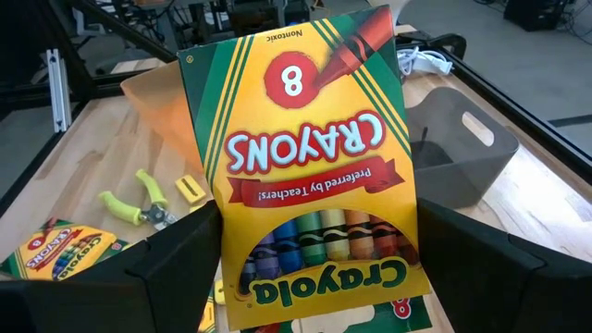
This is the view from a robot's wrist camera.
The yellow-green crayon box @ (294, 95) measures 7cm across.
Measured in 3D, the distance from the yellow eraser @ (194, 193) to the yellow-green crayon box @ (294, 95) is 31cm.
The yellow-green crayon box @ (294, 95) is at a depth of 9cm.
